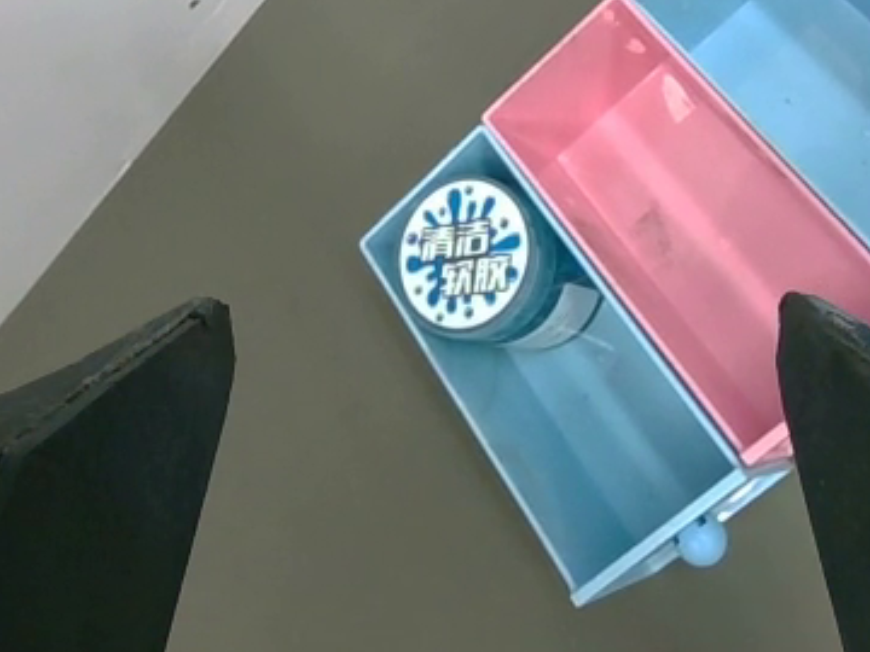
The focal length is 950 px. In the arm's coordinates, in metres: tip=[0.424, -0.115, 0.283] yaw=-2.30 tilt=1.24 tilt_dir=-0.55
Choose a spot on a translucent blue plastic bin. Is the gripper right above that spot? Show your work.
Translucent blue plastic bin: at (605, 452)
Where the gripper would land: (808, 437)
Error right in the picture ≈ -0.082 m
Error up in the picture ≈ -0.004 m
Picture right, in the arm's axes = (cos(yaw), sin(yaw)) = (cos(-2.30), sin(-2.30)) = (-0.666, -0.746)
Picture up, in the arm's axes = (-sin(yaw), cos(yaw)) = (0.746, -0.666)
Move = error right · picture right + error up · picture up = -0.082 · (-0.666, -0.746) + (-0.004) · (0.746, -0.666) = (0.052, 0.064) m
New position = tip + move = (0.424, -0.115) + (0.052, 0.064) = (0.476, -0.051) m
Distance to move = √(0.052² + 0.064²) = 0.082 m
Lined up (within 0.02 m)? 0.082 ≥ 0.02, so no
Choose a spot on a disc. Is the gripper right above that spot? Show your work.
Disc: at (474, 262)
Where the gripper would land: (808, 437)
Error right in the picture ≈ -0.104 m
Error up in the picture ≈ 0.064 m
Picture right, in the arm's axes = (cos(yaw), sin(yaw)) = (cos(-2.30), sin(-2.30)) = (-0.666, -0.746)
Picture up, in the arm's axes = (-sin(yaw), cos(yaw)) = (0.746, -0.666)
Move = error right · picture right + error up · picture up = -0.104 · (-0.666, -0.746) + 0.064 · (0.746, -0.666) = (0.117, 0.035) m
New position = tip + move = (0.424, -0.115) + (0.117, 0.035) = (0.541, -0.080) m
Distance to move = √(0.117² + 0.035²) = 0.122 m
Lined up (within 0.02 m)? 0.122 ≥ 0.02, so no
